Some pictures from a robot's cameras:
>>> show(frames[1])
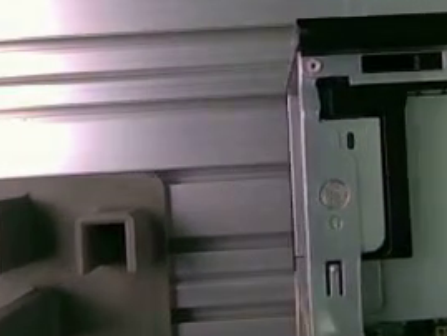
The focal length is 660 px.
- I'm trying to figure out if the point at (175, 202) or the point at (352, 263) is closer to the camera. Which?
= point at (352, 263)
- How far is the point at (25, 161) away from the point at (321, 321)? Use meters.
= 0.236
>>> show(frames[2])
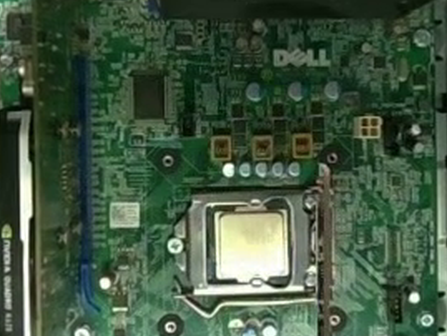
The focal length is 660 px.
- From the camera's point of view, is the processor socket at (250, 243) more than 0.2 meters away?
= yes
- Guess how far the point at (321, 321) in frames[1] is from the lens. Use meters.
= 0.209
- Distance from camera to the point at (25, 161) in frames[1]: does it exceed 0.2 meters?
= yes
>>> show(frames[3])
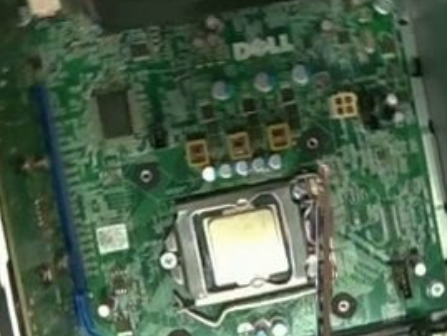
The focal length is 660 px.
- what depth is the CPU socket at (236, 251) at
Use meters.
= 0.292
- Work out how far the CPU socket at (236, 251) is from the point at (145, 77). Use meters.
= 0.087
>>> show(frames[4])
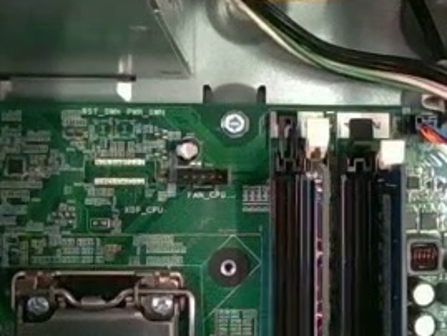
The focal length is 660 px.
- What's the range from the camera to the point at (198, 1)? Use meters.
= 0.211
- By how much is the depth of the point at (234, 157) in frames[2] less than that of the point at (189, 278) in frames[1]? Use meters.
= 0.083
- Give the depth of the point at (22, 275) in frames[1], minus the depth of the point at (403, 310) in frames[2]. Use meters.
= 0.082
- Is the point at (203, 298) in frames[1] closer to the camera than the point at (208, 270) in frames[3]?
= no
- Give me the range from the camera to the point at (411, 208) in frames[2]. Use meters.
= 0.305
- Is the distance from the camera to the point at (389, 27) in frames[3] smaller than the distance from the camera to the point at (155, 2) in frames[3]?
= no
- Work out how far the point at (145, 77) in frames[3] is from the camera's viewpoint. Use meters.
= 0.294
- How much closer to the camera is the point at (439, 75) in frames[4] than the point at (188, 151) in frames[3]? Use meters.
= 0.093
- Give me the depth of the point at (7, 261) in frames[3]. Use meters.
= 0.226
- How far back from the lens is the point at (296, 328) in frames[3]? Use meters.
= 0.300
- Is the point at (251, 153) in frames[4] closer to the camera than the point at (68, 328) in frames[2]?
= yes
